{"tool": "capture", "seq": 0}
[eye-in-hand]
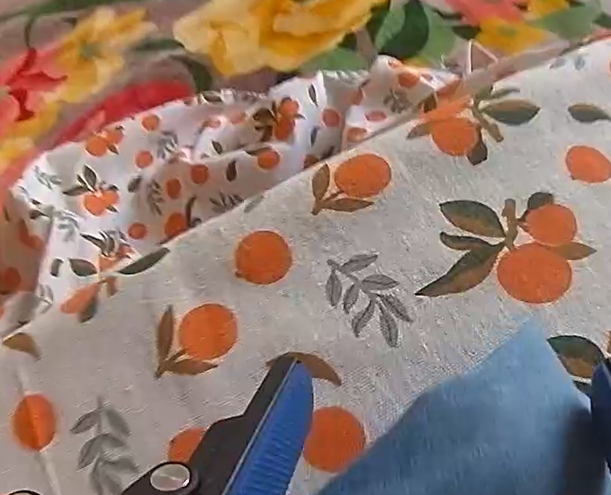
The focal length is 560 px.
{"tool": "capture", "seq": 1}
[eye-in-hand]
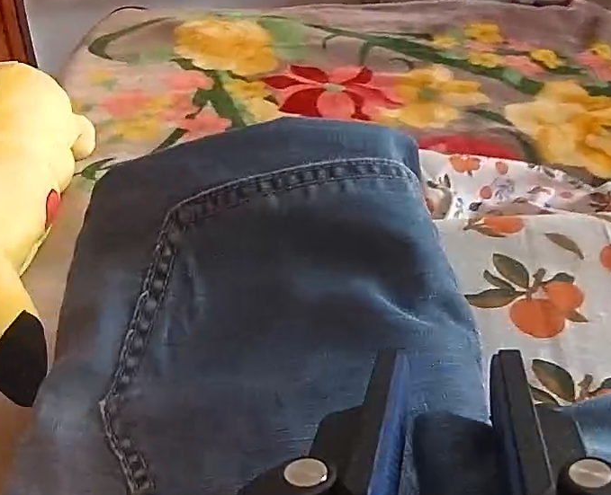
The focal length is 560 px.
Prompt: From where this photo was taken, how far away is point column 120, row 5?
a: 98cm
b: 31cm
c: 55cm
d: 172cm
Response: d

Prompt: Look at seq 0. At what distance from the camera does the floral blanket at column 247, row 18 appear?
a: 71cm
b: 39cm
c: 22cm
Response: a

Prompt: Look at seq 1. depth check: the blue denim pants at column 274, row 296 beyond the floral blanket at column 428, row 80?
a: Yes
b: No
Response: b

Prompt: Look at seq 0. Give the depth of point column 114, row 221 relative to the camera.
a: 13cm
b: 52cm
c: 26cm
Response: b

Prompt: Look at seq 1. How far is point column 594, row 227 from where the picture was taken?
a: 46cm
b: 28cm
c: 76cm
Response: b

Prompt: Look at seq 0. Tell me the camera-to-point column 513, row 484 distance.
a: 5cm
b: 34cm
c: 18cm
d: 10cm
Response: d

